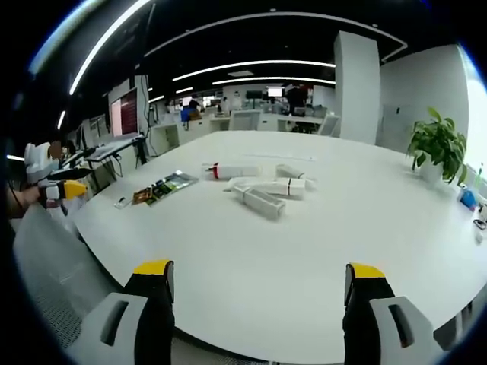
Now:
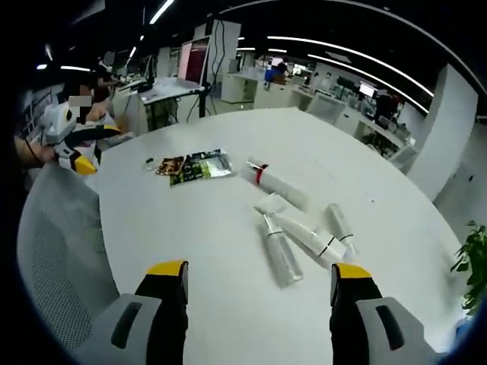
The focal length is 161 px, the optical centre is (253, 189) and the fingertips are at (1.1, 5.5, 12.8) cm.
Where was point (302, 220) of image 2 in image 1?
[262, 180]
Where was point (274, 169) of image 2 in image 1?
[225, 163]
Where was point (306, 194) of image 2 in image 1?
[257, 166]
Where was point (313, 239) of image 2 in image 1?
[276, 185]
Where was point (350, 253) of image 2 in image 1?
[309, 183]
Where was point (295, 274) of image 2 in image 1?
[276, 204]
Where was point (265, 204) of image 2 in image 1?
[230, 185]
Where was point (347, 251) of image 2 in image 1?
[306, 182]
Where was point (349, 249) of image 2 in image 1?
[306, 181]
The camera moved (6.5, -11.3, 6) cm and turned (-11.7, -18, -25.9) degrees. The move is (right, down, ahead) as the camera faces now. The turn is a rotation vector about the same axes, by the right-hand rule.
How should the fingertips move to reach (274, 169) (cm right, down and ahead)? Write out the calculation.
In image 1: (225, 163)
Lens distortion: small
Corrected for the turn = (225, 163) rotated by (11.7, 18, 25.9) degrees = (297, 129)
Shift in y = 129 - 169 = -40 px
Pixels from centre = 129 - 189 = -60 px
Depth = (focal length * move down - pixels from centre * move ahead) / shift = (161 * (-11.3) - (-60) * 6) / (-40) = (-1819.3 - (-360)) / (-40) = -1459.3 / (-40) = 36.5 cm
Right of the camera = (x - centre x) * depth / focal length = (274 - 253) * 36.5 / 161 = 4.8 cm
Down from the camera = (y - centre y) * depth / focal length = (169 - 189) * 36.5 / 161 = -4.5 cm
Offset = (right, down, depth) - fingertips = (4.8, -4.5, 36.5) - (1.1, 5.5, 12.8) = (3.7, -10.0, 23.7) cm
Would closing now pinch that exact spot? no
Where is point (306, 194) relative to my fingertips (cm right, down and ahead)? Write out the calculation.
In image 1: (257, 166)
Lens distortion: small
Corrected for the turn = (257, 166) rotated by (11.7, 18, 25.9) degrees = (329, 146)
Shift in y = 146 - 194 = -48 px
Pixels from centre = 146 - 189 = -43 px
Depth = (focal length * move down - pixels from centre * move ahead) / shift = (161 * (-11.3) - (-43) * 6) / (-48) = (-1819.3 - (-258)) / (-48) = -1561.3 / (-48) = 32.5 cm
Right of the camera ~ 11.2 cm
Down from the camera ~ 1.0 cm
Offset = (right, down, depth) - fingertips = (11.2, 1.0, 32.5) - (1.1, 5.5, 12.8) = (10.1, -4.5, 19.7) cm
Would closing now pinch that exact spot? no
